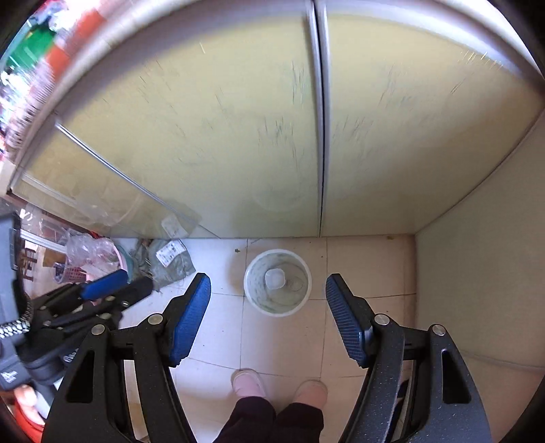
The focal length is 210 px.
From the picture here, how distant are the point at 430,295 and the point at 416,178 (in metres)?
0.43

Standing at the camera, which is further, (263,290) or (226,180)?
(263,290)

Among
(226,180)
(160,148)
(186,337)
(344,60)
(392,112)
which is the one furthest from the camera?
(226,180)

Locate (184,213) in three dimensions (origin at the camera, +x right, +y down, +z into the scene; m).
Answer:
(-0.187, -0.027, 0.456)

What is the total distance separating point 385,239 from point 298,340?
17.44 inches

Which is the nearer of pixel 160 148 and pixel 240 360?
pixel 160 148

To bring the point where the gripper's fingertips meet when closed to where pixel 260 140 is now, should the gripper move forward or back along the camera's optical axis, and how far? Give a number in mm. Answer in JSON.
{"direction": "forward", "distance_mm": 79}

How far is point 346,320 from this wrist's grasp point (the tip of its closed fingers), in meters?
0.06

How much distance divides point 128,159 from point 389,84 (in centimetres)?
31.0

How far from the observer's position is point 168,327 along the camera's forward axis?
0.07 metres

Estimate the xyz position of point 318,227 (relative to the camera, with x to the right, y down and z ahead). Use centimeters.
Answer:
(13.3, 0.7, 52.3)

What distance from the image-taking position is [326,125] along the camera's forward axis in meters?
0.18

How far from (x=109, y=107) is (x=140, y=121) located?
4.0 cm

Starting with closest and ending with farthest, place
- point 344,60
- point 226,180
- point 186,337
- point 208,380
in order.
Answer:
point 186,337, point 344,60, point 226,180, point 208,380

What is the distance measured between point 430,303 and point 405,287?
126mm

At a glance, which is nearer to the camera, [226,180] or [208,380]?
[226,180]

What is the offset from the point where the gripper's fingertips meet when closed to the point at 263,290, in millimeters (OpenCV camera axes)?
(-11, 167, 499)

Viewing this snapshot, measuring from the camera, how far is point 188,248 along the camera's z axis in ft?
2.65

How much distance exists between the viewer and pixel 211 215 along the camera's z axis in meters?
0.47

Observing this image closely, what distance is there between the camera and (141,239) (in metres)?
0.81

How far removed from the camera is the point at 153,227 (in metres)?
0.61

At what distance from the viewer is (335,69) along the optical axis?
0.380 ft

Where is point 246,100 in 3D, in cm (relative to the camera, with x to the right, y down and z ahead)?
(-1.7, -10.5, 15.4)

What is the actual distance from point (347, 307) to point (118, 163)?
31.9 centimetres

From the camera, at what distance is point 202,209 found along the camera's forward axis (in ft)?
1.39

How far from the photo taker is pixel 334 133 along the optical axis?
0.19 meters

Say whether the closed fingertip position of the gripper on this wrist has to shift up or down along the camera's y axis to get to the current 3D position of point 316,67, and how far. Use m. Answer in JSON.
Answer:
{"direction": "up", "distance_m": 0.151}
